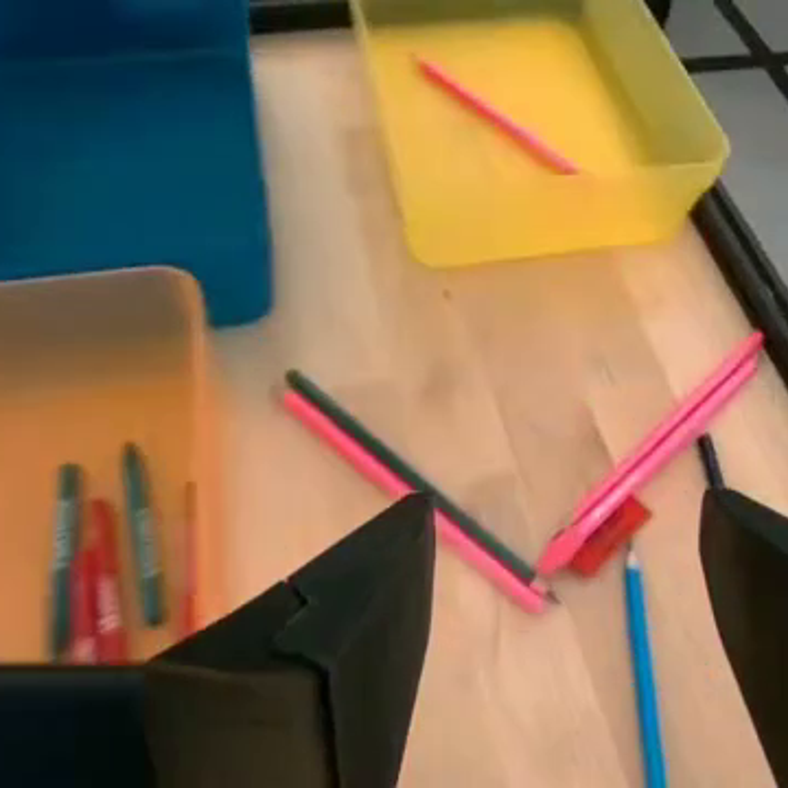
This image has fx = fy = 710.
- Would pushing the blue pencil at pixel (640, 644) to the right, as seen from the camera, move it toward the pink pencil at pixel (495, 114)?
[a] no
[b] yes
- a
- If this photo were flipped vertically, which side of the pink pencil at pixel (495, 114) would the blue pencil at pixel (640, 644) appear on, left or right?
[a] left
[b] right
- b
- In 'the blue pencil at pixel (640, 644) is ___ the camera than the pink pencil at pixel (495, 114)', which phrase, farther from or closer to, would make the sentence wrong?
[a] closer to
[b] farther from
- b
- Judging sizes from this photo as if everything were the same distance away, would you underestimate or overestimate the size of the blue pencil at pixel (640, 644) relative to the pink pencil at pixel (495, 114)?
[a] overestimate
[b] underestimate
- a
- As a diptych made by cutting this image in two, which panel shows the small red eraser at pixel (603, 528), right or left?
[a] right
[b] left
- a
